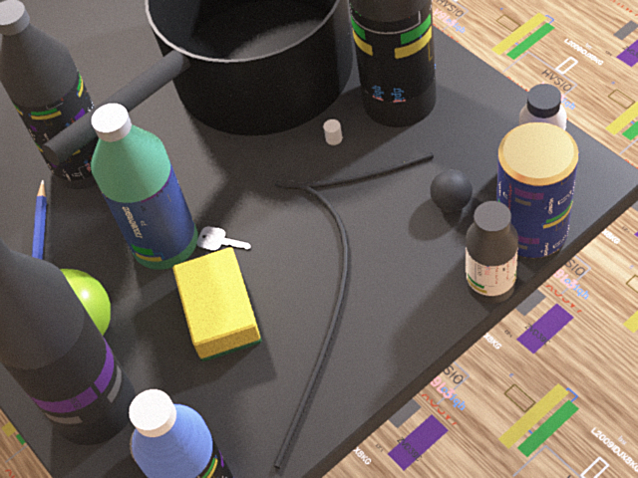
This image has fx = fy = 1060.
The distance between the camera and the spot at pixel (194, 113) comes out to 110.2 cm.
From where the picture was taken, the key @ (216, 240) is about 102.1 cm away.
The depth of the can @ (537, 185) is 87.2 cm.
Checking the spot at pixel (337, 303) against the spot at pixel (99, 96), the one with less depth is the spot at pixel (337, 303).
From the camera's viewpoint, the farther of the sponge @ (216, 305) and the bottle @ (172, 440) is the sponge.
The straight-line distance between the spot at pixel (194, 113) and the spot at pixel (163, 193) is 19.2 cm.
